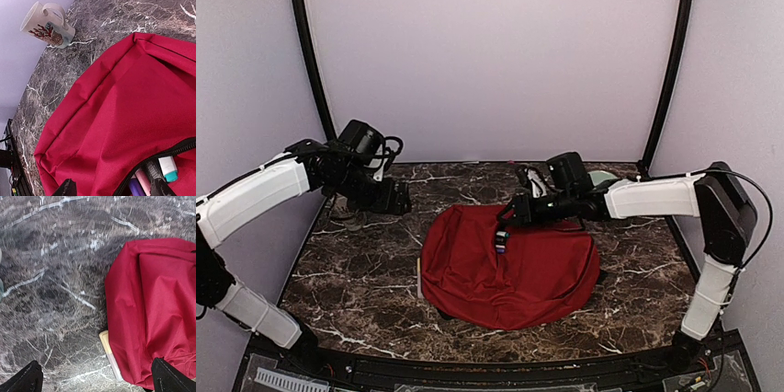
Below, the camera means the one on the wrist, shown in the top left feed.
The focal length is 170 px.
whats the distance gripper tips -> the mug at (47, 26)
Reply in plain English.
41.1 centimetres.

